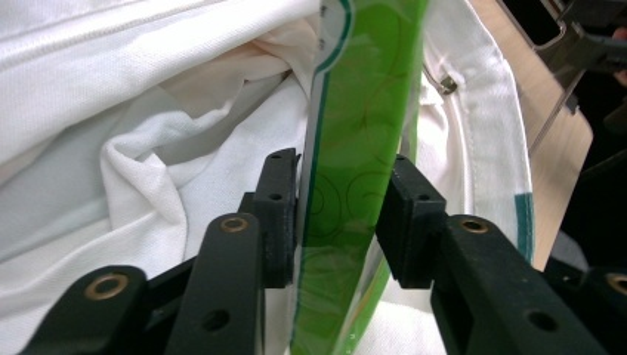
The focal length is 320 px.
<question>In three-dimensional space, how far apart are the spot at pixel (536, 107) and the spot at pixel (70, 99)?</question>
<answer>Roughly 46.5 cm in a straight line.</answer>
<question>Measured from the camera, is the spot at pixel (509, 114) farther than the spot at pixel (262, 101)? Answer yes or no.</question>
<answer>no</answer>
<question>What is the distance between the camera and the spot at pixel (252, 74)?</question>
<answer>About 18.2 cm from the camera.</answer>
<question>What depth would a depth sensor at the camera report for the spot at pixel (481, 172)?</question>
<answer>Depth: 16.4 cm.</answer>
<question>Could you check if the spot at pixel (70, 99) is closer to the camera than 6 cm? Answer yes or no.</question>
<answer>no</answer>
<question>Tell me the distance between the camera and the spot at pixel (395, 210).</question>
<answer>It's roughly 8.6 cm from the lens.</answer>
<question>Find the distance between the spot at pixel (536, 107) and the camera.</question>
<answer>It's 39.5 cm away.</answer>
